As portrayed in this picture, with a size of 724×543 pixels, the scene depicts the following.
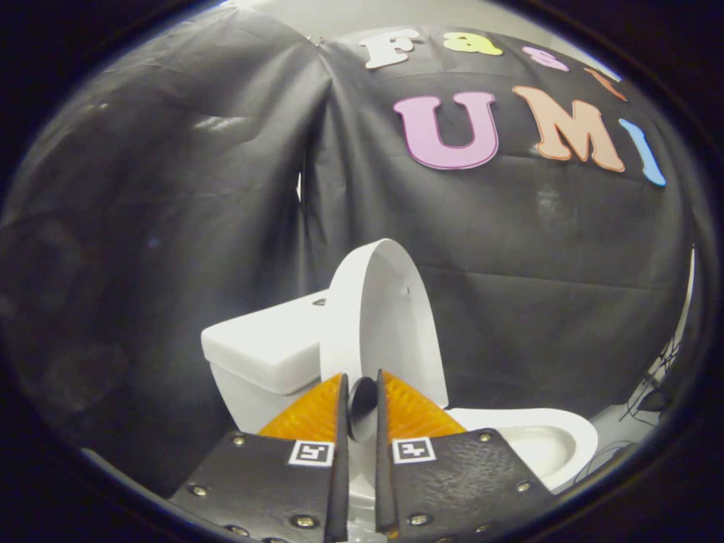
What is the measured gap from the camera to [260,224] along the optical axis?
506mm

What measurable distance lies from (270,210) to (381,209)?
1.130ft

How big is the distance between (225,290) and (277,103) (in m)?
0.609

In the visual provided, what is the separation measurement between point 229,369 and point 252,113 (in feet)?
2.215

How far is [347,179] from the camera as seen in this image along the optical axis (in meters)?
0.713

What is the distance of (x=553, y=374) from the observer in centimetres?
52.7

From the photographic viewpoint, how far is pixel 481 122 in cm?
54.6

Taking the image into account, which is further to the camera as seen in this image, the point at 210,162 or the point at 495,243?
the point at 495,243

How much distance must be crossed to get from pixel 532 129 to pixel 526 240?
1.309ft

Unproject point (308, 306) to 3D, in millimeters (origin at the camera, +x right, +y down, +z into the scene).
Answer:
(-64, 48, 290)

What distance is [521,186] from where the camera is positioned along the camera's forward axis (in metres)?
0.546

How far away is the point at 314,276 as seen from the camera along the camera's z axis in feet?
2.147

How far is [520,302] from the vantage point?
581mm

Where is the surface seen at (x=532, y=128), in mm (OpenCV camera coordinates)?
(496, -490, 468)

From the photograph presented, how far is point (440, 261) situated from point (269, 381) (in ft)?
2.022

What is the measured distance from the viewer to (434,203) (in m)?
0.670

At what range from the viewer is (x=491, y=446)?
0.178 feet

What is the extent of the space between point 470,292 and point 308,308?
1.704ft

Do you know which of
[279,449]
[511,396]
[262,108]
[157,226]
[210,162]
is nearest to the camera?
[279,449]

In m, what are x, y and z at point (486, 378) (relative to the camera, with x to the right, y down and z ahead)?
(0.394, 0.381, 0.639)

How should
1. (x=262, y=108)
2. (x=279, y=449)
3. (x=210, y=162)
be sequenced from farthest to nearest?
1. (x=262, y=108)
2. (x=210, y=162)
3. (x=279, y=449)

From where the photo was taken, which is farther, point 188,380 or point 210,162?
point 210,162

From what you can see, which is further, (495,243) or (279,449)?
(495,243)
